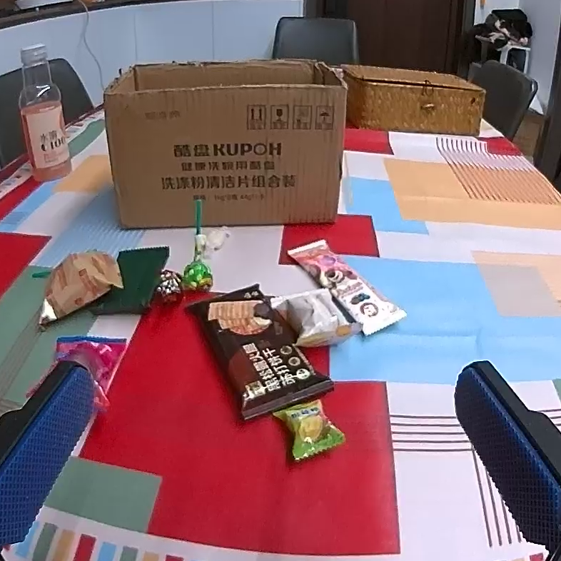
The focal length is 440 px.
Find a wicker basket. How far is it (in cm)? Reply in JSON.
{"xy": [385, 100], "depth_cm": 73.3}
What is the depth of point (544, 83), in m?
1.839
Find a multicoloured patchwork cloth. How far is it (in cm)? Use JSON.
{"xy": [179, 538], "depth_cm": 18.8}
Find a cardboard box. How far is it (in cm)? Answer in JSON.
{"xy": [250, 138], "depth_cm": 41.2}
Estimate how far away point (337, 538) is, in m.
0.190
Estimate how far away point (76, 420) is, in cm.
9.1
